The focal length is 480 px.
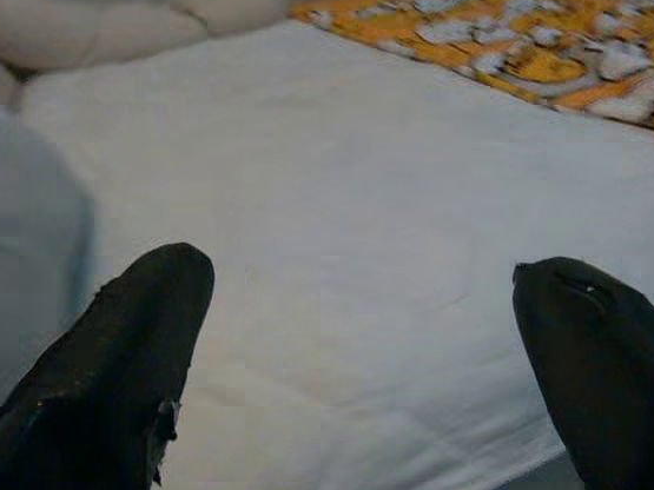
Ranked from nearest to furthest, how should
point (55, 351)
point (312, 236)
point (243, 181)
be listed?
point (55, 351) < point (312, 236) < point (243, 181)

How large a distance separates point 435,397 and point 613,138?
0.43 m

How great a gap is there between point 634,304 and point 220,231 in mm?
440

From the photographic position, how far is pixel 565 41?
816 mm

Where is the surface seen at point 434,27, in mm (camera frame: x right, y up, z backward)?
(234, 475, -1039)

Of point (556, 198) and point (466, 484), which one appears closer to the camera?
point (466, 484)

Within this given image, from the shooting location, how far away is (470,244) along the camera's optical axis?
0.45m

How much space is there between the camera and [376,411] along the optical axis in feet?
1.12

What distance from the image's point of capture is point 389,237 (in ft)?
1.53

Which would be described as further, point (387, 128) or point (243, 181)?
point (387, 128)

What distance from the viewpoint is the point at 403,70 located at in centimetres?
85.2

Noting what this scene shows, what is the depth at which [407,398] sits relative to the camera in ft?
1.15

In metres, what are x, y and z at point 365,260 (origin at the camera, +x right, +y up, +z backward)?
(0.035, -0.015, -0.439)

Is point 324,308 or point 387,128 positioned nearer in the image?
point 324,308

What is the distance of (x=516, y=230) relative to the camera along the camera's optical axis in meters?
0.47

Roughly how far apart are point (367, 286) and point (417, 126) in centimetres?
33.6

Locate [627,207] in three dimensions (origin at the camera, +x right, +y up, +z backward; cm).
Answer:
(30.3, 3.7, -48.4)

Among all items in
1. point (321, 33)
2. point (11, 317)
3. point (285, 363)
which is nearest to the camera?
point (11, 317)

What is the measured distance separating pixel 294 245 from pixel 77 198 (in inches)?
8.58

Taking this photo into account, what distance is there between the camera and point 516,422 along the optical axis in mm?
373

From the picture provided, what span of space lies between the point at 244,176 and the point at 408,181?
0.20 meters

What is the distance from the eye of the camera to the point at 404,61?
2.901 ft

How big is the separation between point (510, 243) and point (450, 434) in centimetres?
18.9
